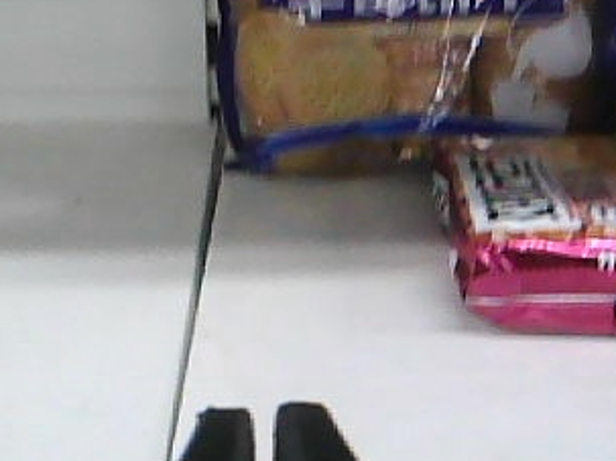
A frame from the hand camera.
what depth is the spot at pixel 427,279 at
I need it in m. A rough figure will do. 0.39 m
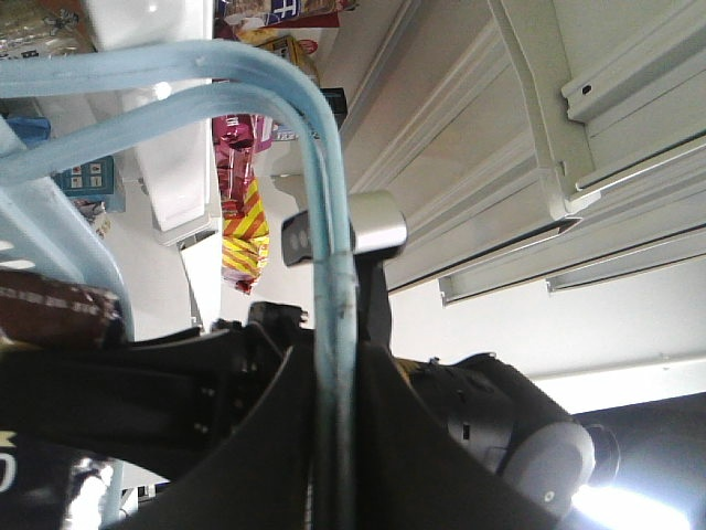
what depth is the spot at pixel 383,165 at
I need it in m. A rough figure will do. 0.85 m
